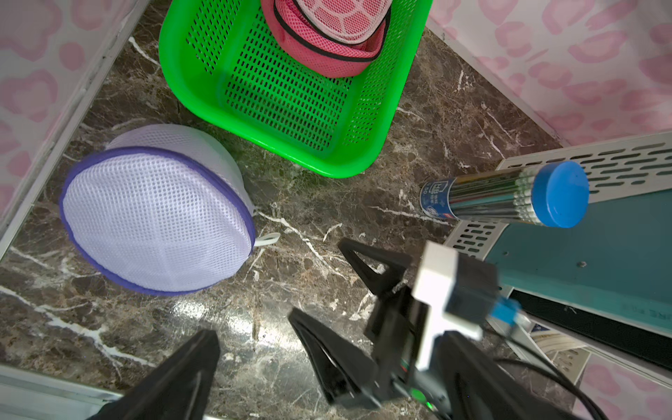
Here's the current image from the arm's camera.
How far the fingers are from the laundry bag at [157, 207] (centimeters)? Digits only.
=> 19.7
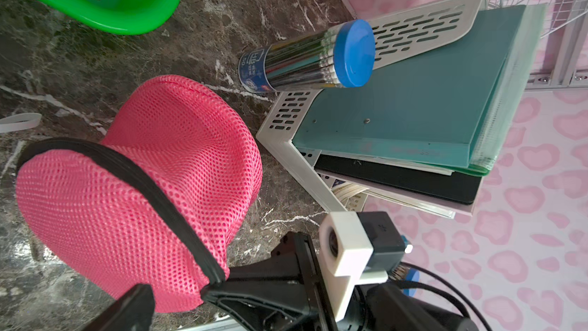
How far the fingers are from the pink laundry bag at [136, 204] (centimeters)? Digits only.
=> 8.9
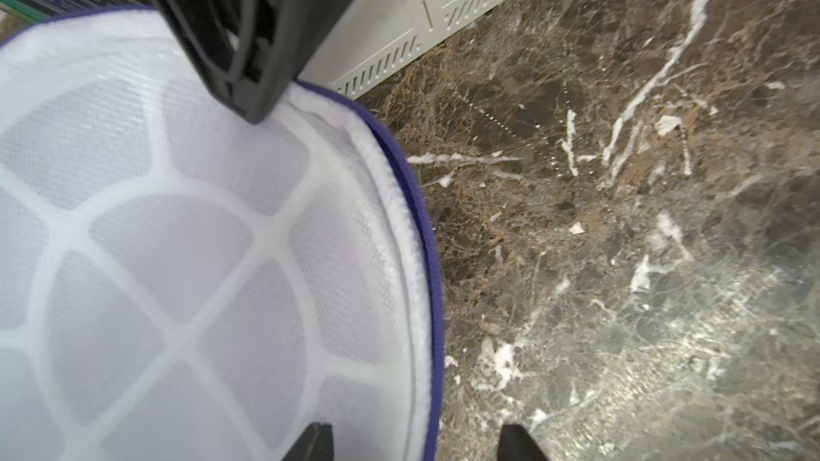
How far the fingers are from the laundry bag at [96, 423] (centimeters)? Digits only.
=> 10.7
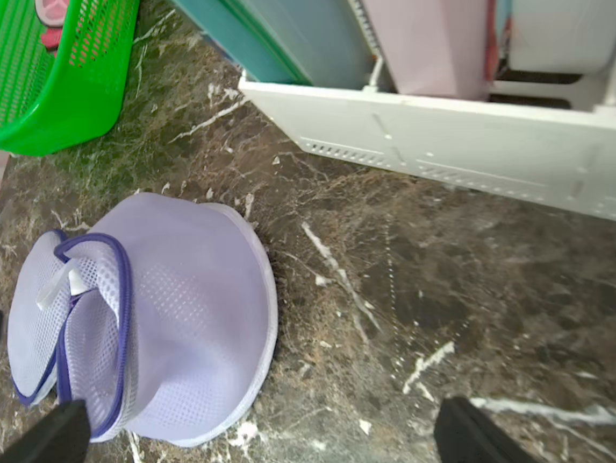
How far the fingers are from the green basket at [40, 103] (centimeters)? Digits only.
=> 36.5
